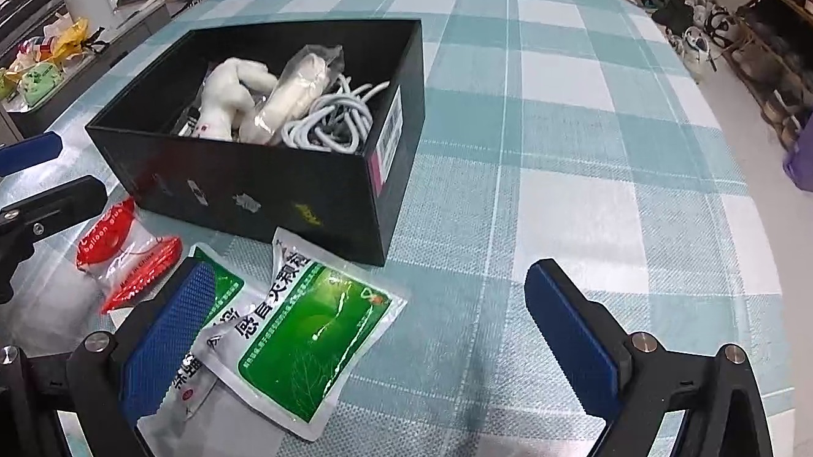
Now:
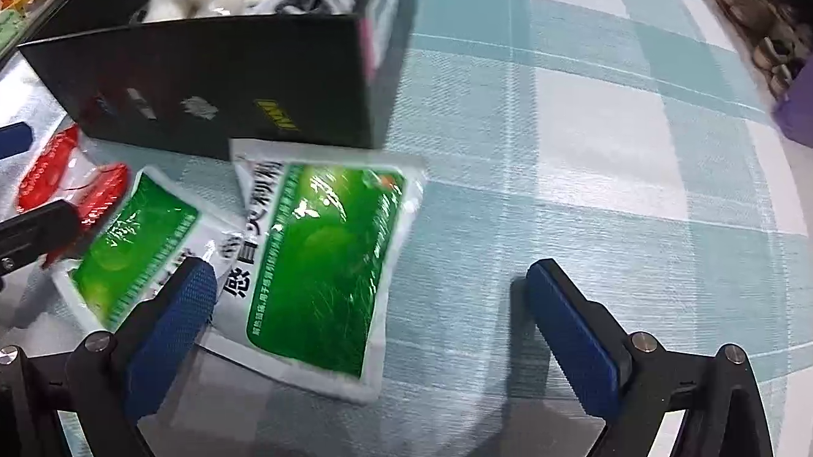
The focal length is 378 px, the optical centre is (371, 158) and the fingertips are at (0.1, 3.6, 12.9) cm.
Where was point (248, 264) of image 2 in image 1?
[260, 318]
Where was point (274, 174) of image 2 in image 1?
[300, 264]
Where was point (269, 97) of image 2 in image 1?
[302, 202]
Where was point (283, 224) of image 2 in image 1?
[296, 300]
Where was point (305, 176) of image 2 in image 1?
[322, 274]
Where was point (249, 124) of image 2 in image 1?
[286, 218]
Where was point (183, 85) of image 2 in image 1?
[232, 184]
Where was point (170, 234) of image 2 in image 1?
[219, 296]
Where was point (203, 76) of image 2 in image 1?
[249, 180]
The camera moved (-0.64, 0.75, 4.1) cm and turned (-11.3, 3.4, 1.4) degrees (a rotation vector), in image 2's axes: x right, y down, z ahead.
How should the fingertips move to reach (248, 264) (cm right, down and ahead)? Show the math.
Same point in image 1: (260, 318)
Lens distortion: too large to triangulate
Depth ≈ 11.7 cm
Right of the camera ≈ -4.1 cm
Down from the camera ≈ 3.5 cm
Offset = (right, down, depth) - fingertips = (-4.1, 3.5, 11.7) - (0.1, 3.6, 12.9) = (-4.2, -0.1, -1.2) cm
If I closed now, would that point be between the fingertips? maybe
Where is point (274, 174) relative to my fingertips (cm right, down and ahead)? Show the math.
Same point in image 1: (300, 264)
Lens distortion: too large to triangulate
Depth ≈ 12.8 cm
Right of the camera = (x - centre x) × depth / focal length = (274 - 371) × 12.8 / 378 = -3.3 cm
Down from the camera = (y - centre y) × depth / focal length = (174 - 158) × 12.8 / 378 = 0.5 cm
Offset = (right, down, depth) - fingertips = (-3.3, 0.5, 12.8) - (0.1, 3.6, 12.9) = (-3.4, -3.1, -0.1) cm
If I closed now, would that point be between the fingertips? no
